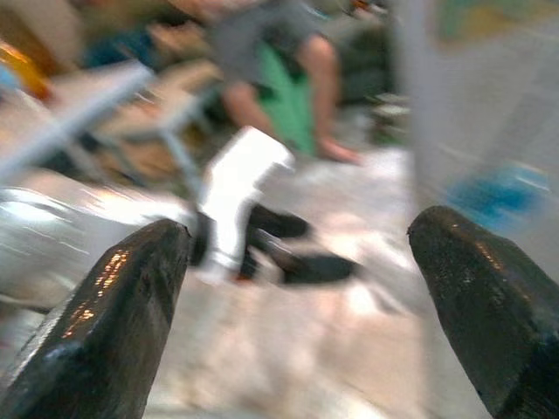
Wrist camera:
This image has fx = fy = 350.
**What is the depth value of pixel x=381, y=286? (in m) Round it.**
0.98

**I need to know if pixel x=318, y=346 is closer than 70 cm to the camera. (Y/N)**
N.

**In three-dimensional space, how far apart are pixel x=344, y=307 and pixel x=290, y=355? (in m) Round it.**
0.19

